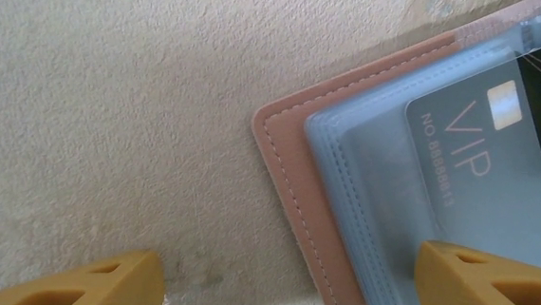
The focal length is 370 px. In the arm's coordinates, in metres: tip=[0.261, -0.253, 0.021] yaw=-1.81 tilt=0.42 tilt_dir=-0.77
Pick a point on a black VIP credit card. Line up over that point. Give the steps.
Black VIP credit card: pixel (498, 136)
Going straight down, the gripper lands at: (278, 249)
Offset right in the image ≈ 0.057 m
Offset up in the image ≈ 0.030 m
Image right, in the arm's axes = (cos(yaw), sin(yaw)) = (cos(-1.81), sin(-1.81)) = (-0.237, -0.972)
Image up, in the arm's axes = (-sin(yaw), cos(yaw)) = (0.972, -0.237)
Move = offset right × image right + offset up × image up = 0.057 × (-0.237, -0.972) + 0.030 × (0.972, -0.237) = (0.016, -0.063) m
New position = tip + move = (0.261, -0.253) + (0.016, -0.063) = (0.277, -0.316) m
Distance to move = √(0.016² + (-0.063)²) = 0.065 m
Already lined up (within 0.02 m)? 0.065 ≥ 0.02, so no
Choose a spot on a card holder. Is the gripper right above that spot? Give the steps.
Card holder: pixel (279, 122)
Going straight down, the gripper lands at: (278, 249)
Offset right in the image ≈ 0.000 m
Offset up in the image ≈ 0.034 m
Image right, in the arm's axes = (cos(yaw), sin(yaw)) = (cos(-1.81), sin(-1.81)) = (-0.237, -0.972)
Image up, in the arm's axes = (-sin(yaw), cos(yaw)) = (0.972, -0.237)
Move = offset right × image right + offset up × image up = 0.000 × (-0.237, -0.972) + 0.034 × (0.972, -0.237) = (0.033, -0.008) m
New position = tip + move = (0.261, -0.253) + (0.033, -0.008) = (0.294, -0.261) m
Distance to move = √(0.033² + (-0.008)²) = 0.034 m
Lined up (within 0.02 m)? 0.034 ≥ 0.02, so no
